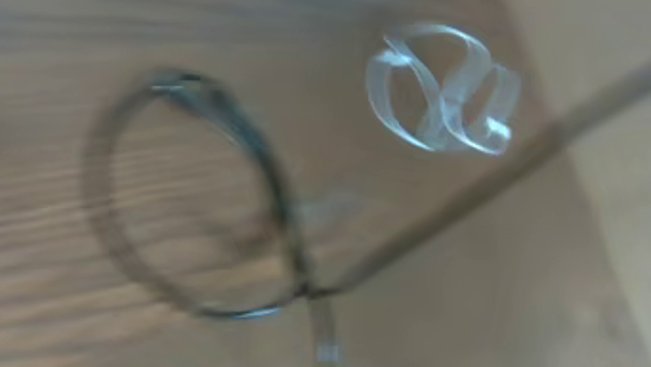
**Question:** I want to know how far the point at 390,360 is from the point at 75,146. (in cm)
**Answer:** 30.1

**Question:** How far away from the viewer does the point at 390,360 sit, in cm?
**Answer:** 51.0

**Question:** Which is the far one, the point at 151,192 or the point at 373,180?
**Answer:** point at 373,180

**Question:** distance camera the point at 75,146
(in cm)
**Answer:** 37.1

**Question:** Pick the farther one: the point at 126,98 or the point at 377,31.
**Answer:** point at 377,31

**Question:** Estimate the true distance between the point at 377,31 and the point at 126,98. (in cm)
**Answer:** 32.2

